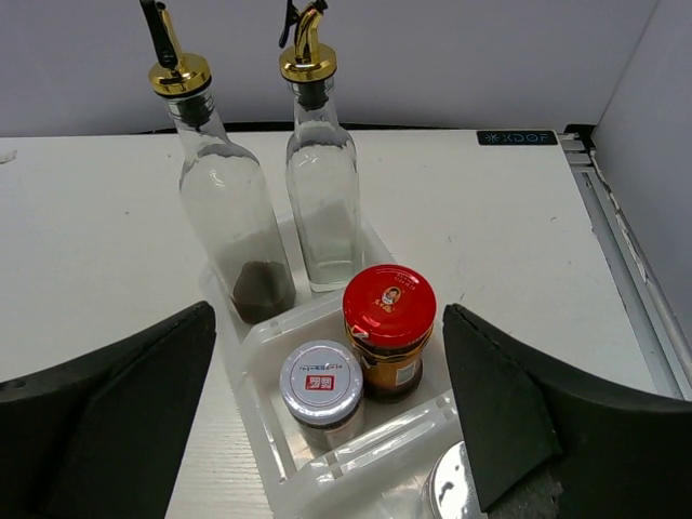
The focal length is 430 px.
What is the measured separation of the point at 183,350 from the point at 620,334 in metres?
0.439

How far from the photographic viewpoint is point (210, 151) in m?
0.283

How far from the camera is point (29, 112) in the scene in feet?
2.166

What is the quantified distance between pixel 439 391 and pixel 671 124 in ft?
1.301

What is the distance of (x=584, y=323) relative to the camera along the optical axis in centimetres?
42.7

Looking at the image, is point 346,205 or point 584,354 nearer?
point 346,205

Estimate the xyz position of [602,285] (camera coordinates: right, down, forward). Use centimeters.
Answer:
(27.6, 2.2, 45.2)

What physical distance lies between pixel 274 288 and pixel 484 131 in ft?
1.339

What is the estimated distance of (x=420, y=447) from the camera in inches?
11.92

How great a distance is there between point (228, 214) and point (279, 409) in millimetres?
187

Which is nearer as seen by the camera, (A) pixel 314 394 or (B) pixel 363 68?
(A) pixel 314 394

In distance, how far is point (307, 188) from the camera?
0.313 metres

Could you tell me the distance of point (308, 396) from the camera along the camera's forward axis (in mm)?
300

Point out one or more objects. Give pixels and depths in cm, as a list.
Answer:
- red-lidded jar [390, 308]: 29.2 cm
- silver-lidded shaker [320, 384]: 30.4 cm

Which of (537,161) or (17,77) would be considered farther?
(17,77)

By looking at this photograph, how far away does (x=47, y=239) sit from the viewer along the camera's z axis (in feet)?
1.768

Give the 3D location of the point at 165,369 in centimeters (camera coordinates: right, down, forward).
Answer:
(-4.7, 2.7, 10.9)

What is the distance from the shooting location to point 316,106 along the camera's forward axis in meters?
0.269
